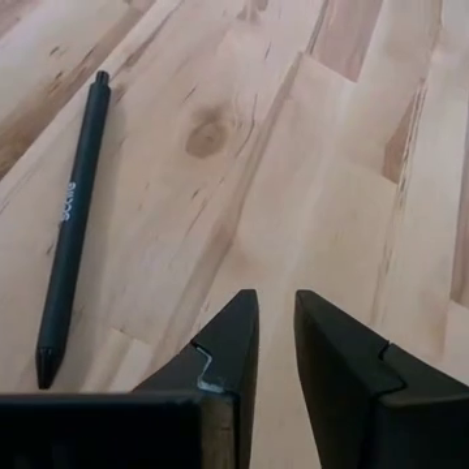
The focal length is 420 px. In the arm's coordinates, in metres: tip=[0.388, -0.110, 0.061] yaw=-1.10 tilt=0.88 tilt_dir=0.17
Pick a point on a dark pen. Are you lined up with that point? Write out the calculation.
Dark pen: pixel (52, 340)
Where the gripper would land, going straight down: (209, 364)
Error right in the picture ≈ -0.060 m
Error up in the picture ≈ 0.004 m
Picture right, in the arm's axes = (cos(yaw), sin(yaw)) = (cos(-1.10), sin(-1.10)) = (0.454, -0.891)
Picture up, in the arm's axes = (-sin(yaw), cos(yaw)) = (0.891, 0.454)
Move = error right × picture right + error up × picture up = -0.060 × (0.454, -0.891) + 0.004 × (0.891, 0.454) = (-0.024, 0.055) m
Goal = tip + move = (0.388, -0.110) + (-0.024, 0.055) = (0.364, -0.055) m
Length of the move = √((-0.024)² + 0.055²) = 0.060 m
Lined up (within 0.02 m)? 0.060 ≥ 0.02, so no
